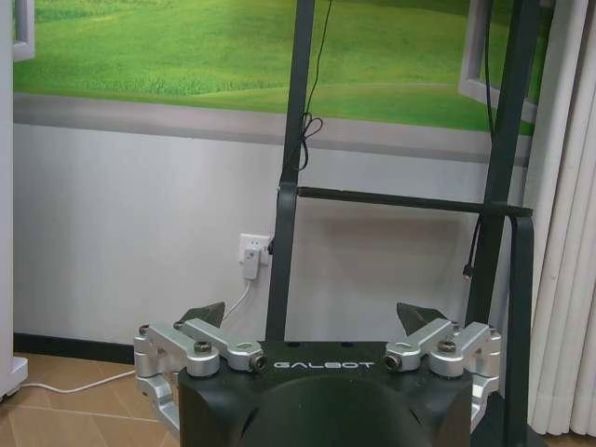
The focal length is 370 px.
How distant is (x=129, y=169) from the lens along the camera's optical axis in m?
1.03

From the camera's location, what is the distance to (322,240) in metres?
1.04

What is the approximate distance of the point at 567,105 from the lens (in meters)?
0.85

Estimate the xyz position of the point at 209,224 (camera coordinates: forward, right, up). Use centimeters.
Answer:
(104.7, -23.6, 0.4)

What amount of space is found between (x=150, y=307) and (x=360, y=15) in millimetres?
1015

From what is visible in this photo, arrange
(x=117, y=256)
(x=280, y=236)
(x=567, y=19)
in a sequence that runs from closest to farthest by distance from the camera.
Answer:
(x=280, y=236)
(x=567, y=19)
(x=117, y=256)

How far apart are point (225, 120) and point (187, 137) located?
118mm

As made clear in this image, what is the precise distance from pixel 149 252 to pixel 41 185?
36.7 centimetres

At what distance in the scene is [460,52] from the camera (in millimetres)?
963

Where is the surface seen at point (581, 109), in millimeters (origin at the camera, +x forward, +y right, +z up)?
(841, 676, 273)

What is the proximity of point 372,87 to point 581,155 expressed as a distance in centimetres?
52.8

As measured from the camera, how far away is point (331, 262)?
3.443 feet

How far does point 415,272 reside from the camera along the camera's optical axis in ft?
3.43

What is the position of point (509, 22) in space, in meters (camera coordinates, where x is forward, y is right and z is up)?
(0.940, 0.569, 0.531)

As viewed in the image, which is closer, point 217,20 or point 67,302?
point 217,20

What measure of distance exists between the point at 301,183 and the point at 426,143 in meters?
0.36

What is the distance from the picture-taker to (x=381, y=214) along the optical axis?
1.02 meters

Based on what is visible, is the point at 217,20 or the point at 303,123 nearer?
the point at 303,123

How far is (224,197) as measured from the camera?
1.04 meters

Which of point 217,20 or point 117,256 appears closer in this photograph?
point 217,20

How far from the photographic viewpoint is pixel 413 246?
40.74 inches

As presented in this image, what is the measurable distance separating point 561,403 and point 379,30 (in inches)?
42.08

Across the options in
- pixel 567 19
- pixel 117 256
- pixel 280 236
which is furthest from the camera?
pixel 117 256
